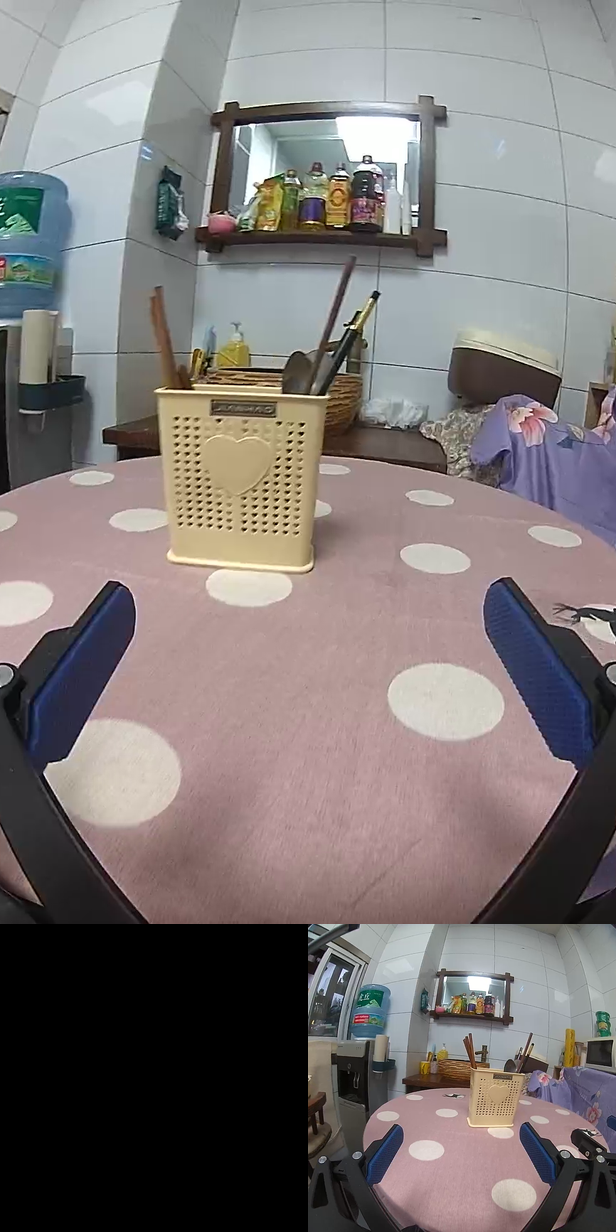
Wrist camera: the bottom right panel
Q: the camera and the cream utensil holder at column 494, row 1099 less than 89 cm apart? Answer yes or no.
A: yes
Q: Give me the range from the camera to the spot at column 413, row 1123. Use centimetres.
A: Around 36.0 cm.
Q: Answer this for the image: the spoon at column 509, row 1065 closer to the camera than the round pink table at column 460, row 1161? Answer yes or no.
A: no
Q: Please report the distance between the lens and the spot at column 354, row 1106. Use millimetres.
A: Estimated at 765 mm.
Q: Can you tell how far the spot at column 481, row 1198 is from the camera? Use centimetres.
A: The camera is 15.0 cm from the spot at column 481, row 1198.
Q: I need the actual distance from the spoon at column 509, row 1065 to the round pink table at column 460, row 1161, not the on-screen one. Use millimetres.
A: 287 mm
